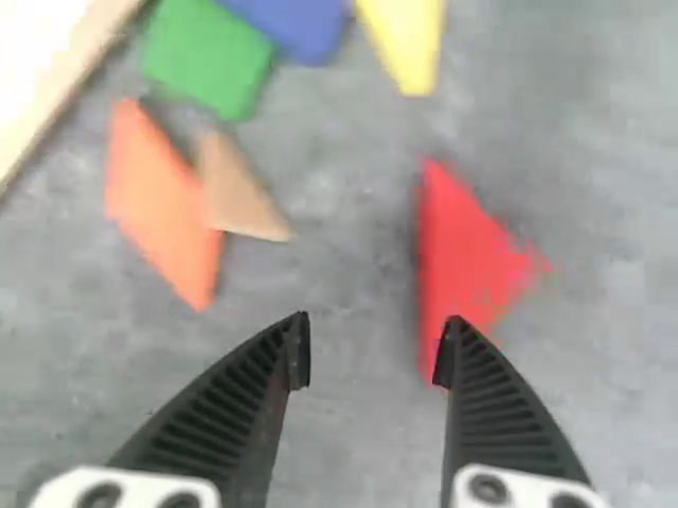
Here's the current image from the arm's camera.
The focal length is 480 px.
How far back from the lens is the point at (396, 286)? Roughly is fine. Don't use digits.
twenty centimetres
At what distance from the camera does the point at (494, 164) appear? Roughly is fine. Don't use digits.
nineteen centimetres
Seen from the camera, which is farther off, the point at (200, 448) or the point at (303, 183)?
the point at (303, 183)
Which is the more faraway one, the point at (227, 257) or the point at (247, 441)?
the point at (227, 257)
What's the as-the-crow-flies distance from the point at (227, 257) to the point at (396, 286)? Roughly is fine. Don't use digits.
seven centimetres
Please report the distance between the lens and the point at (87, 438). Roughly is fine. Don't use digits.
eighteen centimetres
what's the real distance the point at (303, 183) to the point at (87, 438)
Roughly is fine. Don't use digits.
thirteen centimetres
